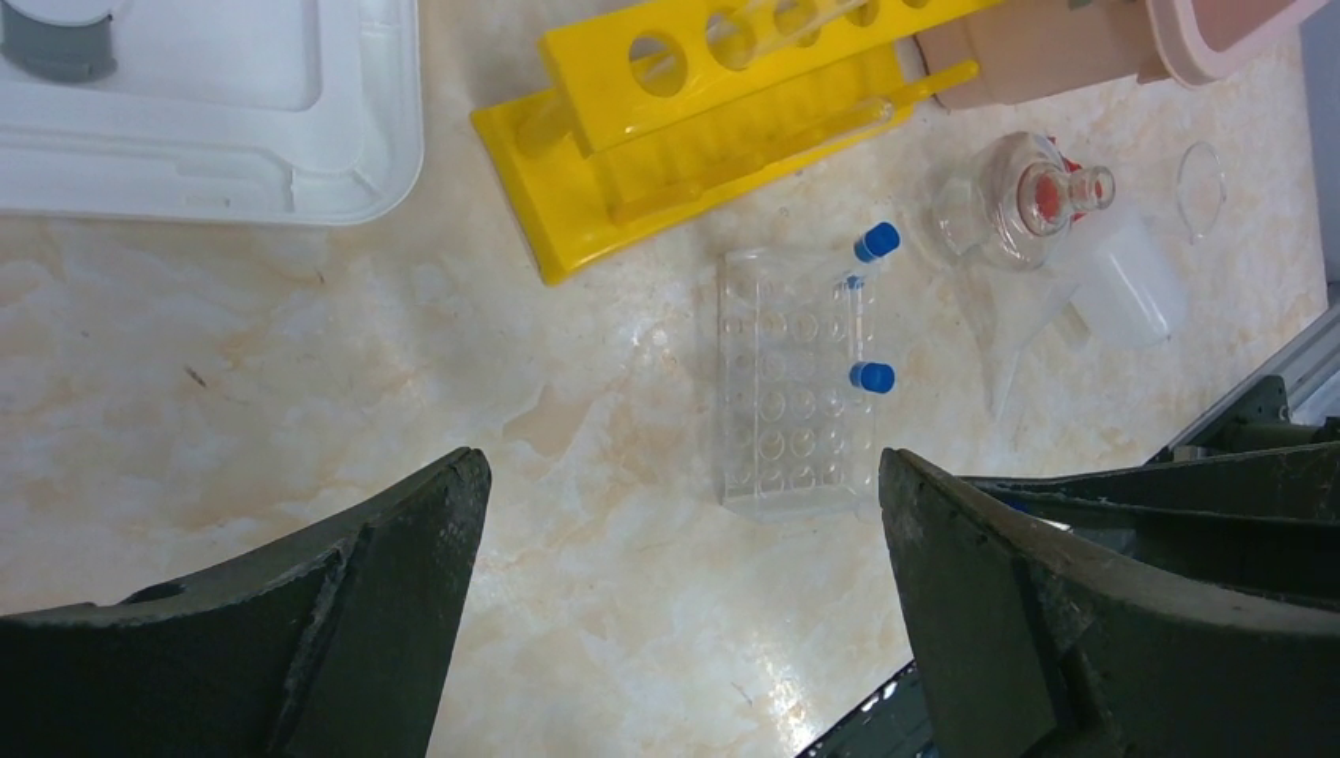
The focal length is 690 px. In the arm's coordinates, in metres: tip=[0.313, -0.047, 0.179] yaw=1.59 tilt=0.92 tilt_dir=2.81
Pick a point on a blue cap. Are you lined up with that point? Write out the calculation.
Blue cap: pixel (873, 375)
Going straight down, the gripper lands at: (520, 413)
Offset right in the image ≈ 0.131 m
Offset up in the image ≈ 0.018 m
Image right, in the arm's axes = (cos(yaw), sin(yaw)) = (cos(1.59), sin(1.59)) = (-0.019, 1.000)
Image up, in the arm's axes = (-sin(yaw), cos(yaw)) = (-1.000, -0.019)
Move = offset right × image right + offset up × image up = 0.131 × (-0.019, 1.000) + 0.018 × (-1.000, -0.019) = (-0.020, 0.131) m
New position = tip + move = (0.313, -0.047) + (-0.020, 0.131) = (0.293, 0.084) m
Distance to move = √((-0.020)² + 0.131²) = 0.133 m
Lined up (within 0.02 m)? 0.133 ≥ 0.02, so no
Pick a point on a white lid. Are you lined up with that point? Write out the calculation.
White lid: pixel (248, 122)
Going straight down, the gripper lands at: (520, 413)
Offset right in the image ≈ -0.101 m
Offset up in the image ≈ 0.109 m
Image right, in the arm's axes = (cos(yaw), sin(yaw)) = (cos(1.59), sin(1.59)) = (-0.019, 1.000)
Image up, in the arm's axes = (-sin(yaw), cos(yaw)) = (-1.000, -0.019)
Move = offset right × image right + offset up × image up = -0.101 × (-0.019, 1.000) + 0.109 × (-1.000, -0.019) = (-0.107, -0.103) m
New position = tip + move = (0.313, -0.047) + (-0.107, -0.103) = (0.206, -0.150) m
Distance to move = √((-0.107)² + (-0.103)²) = 0.149 m
Lined up (within 0.02 m)? 0.149 ≥ 0.02, so no
